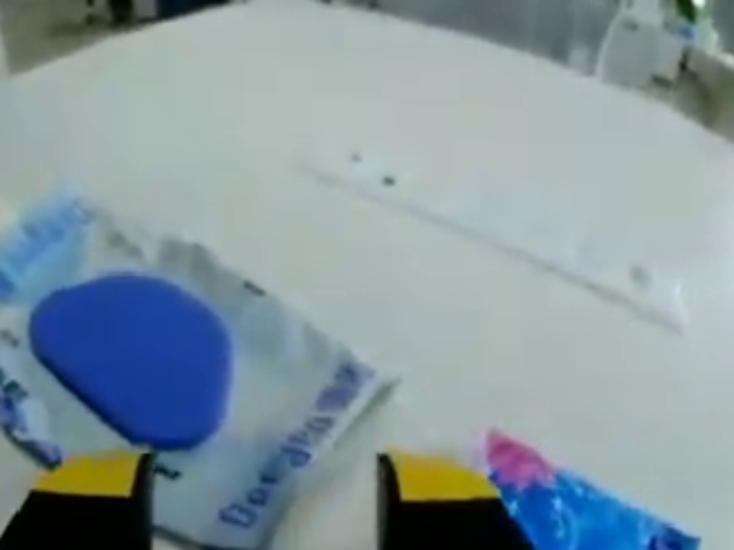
What is the direct line distance between the surface at (355, 84) and the surface at (528, 129)? -> 19.2cm
Compute the depth of the surface at (470, 156) in camera coordinates. -> 39.4cm
Of the surface at (355, 84) and the surface at (476, 149), which sits deeper in the scene? -> the surface at (355, 84)
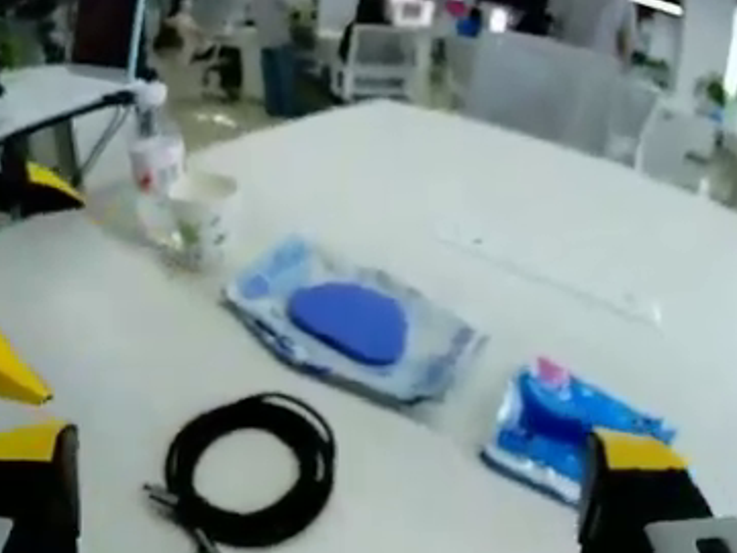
What is the direct line distance between the surface at (199, 456) and the surface at (501, 462)? -> 19.6cm
Compute the depth of the surface at (501, 462) in camera coordinates. -> 25.9cm
Of the surface at (199, 456) and the surface at (405, 90), which sits deeper in the scene? -> the surface at (405, 90)
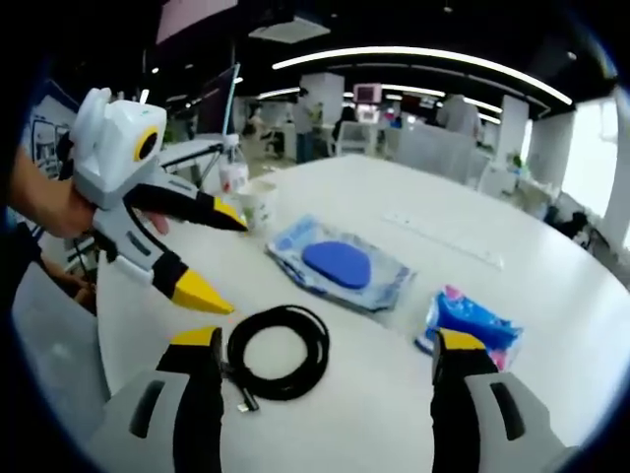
What is the direct line distance between the surface at (364, 116) and the surface at (241, 278)? -> 352.8cm
Compute the depth of the surface at (290, 261) in camera coordinates. -> 29.9cm
Of the surface at (398, 390) and the surface at (289, 65), which sits deeper in the scene? -> the surface at (289, 65)
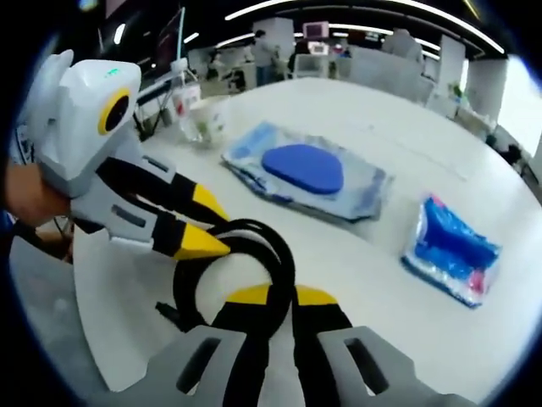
What is the direct line distance between the surface at (326, 86) and the surface at (330, 257)? -> 74.4cm
Compute the depth of the surface at (326, 86) in camera coordinates. -> 61.8cm
Of the surface at (367, 248) and the surface at (413, 110), which sits deeper in the scene? -> the surface at (413, 110)
